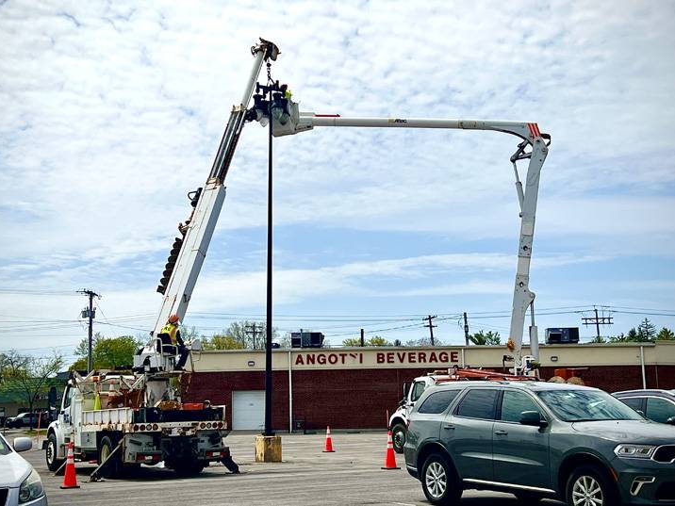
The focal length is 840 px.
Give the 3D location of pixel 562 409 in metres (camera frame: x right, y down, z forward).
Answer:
(2.95, 2.05, 11.01)

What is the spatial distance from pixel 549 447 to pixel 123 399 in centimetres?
1259

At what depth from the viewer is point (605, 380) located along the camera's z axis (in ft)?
153

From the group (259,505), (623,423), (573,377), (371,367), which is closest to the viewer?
(623,423)

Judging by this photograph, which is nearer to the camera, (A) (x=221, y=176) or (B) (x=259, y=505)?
(B) (x=259, y=505)

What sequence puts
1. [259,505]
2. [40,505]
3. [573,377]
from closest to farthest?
[40,505], [259,505], [573,377]

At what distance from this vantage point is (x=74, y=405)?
21.8 meters

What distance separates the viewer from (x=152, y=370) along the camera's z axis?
19.6 meters

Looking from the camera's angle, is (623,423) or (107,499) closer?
(623,423)

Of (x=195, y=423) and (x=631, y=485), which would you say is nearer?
(x=631, y=485)

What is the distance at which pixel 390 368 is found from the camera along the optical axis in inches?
1866

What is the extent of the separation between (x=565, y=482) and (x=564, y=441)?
512 millimetres

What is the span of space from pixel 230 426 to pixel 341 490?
1349 inches

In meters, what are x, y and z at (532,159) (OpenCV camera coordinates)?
(5.90, -2.83, 25.45)

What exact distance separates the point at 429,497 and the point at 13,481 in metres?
6.46

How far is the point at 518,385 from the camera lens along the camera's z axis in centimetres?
1180

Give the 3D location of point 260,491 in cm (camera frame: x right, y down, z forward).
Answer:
(-135, 421, 1484)

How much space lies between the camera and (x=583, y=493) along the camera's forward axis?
393 inches

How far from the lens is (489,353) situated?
46890 mm

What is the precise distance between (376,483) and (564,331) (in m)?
34.7

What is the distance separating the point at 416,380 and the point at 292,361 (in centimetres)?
2288

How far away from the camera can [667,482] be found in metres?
9.47

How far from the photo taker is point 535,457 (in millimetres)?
10783
